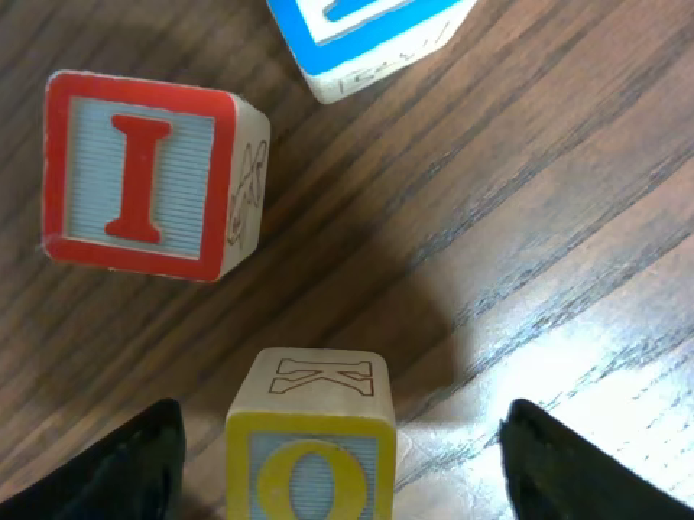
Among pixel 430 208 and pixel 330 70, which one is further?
pixel 430 208

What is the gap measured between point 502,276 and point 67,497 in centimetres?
8.8

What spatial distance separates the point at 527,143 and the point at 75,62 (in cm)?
9.7

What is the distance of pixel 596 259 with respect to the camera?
0.104 meters

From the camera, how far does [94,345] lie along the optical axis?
0.356ft

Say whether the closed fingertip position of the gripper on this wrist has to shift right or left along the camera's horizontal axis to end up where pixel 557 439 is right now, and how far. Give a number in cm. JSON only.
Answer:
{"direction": "right", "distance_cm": 3.7}

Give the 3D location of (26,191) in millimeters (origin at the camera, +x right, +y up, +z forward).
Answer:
(-71, 15, 102)

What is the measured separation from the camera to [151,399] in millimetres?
111

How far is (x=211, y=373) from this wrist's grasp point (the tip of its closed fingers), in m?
0.033

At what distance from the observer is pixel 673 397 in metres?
0.110

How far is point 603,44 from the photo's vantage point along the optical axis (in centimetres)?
9.6

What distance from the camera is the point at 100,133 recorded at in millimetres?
70

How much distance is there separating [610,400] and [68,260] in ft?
0.384

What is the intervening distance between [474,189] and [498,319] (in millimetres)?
30

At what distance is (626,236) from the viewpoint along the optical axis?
10.3 centimetres

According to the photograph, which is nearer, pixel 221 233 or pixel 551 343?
pixel 221 233

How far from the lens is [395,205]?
0.336 ft

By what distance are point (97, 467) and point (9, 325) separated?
61 mm

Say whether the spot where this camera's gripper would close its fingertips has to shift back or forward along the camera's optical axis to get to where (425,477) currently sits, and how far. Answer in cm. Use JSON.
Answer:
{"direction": "forward", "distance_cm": 1.9}

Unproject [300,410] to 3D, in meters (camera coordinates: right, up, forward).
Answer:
(-0.008, -0.026, 0.080)

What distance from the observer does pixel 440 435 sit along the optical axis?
112 millimetres

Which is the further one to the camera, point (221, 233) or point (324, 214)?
point (324, 214)

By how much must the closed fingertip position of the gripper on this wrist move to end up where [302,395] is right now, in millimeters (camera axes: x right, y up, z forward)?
(-5, 9, -10)

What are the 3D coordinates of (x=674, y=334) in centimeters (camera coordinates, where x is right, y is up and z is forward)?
(7.4, -1.7, 10.7)

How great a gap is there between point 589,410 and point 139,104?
4.47 inches
